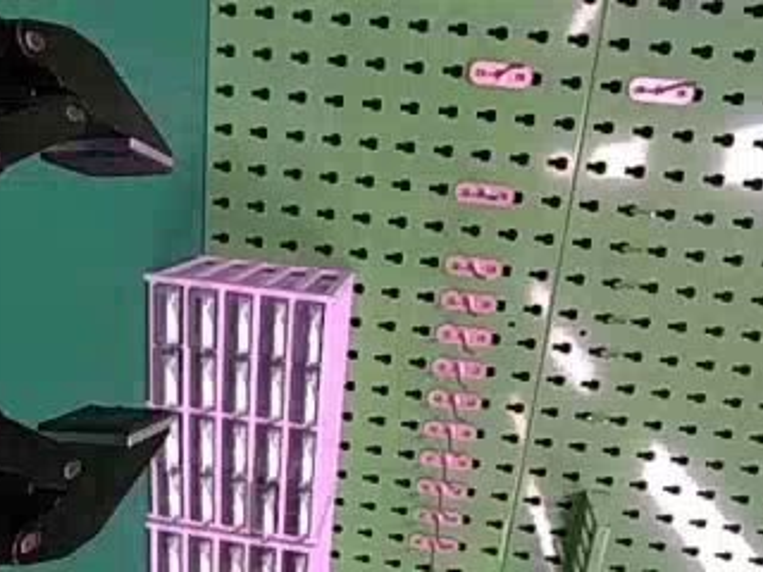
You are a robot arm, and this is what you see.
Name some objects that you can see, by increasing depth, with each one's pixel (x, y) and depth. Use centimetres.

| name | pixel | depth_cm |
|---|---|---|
| pink drawer organizer | [251, 356] | 59.0 |
| pink pegboard hook | [642, 89] | 64.6 |
| pink pegboard hook | [482, 72] | 65.2 |
| pink pegboard hook | [468, 191] | 68.8 |
| pink pegboard hook | [456, 265] | 71.3 |
| pink pegboard hook | [454, 301] | 72.2 |
| pink pegboard hook | [468, 337] | 73.1 |
| pink pegboard hook | [447, 368] | 74.5 |
| pink pegboard hook | [439, 399] | 76.2 |
| pink pegboard hook | [461, 432] | 76.5 |
| pink pegboard hook | [430, 458] | 77.9 |
| pink pegboard hook | [427, 487] | 79.0 |
| pink pegboard hook | [430, 515] | 80.1 |
| pink pegboard hook | [420, 542] | 81.5 |

